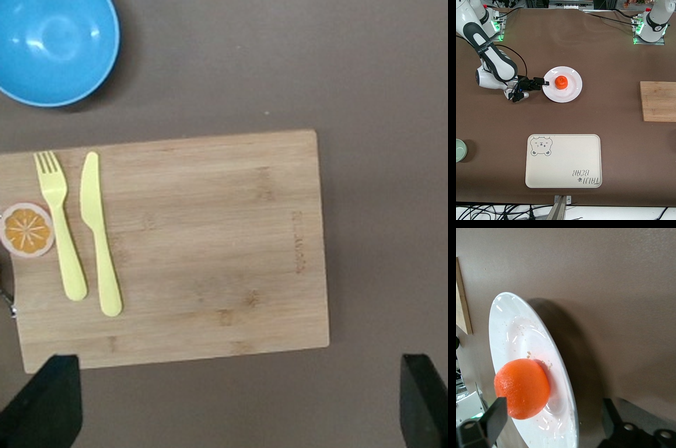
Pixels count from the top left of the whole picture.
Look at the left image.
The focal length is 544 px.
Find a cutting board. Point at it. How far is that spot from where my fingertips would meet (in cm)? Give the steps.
Where the fingertips would meet: at (242, 366), depth: about 16.4 cm
Cutting board: at (167, 247), depth: about 56.3 cm
Forward = object depth - fingertip depth = 56.3 - 16.4 = 39.9 cm
Right of the fingertips: about -10.3 cm
Down from the fingertips: about 2.7 cm
Straight-line distance = sqrt(forward^2 + right^2 + down^2) = sqrt(39.9^2 + (-10.3)^2 + 2.7^2) = 41.3 cm
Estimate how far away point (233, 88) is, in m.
0.557
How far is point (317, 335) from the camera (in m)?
0.585
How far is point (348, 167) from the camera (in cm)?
57.4
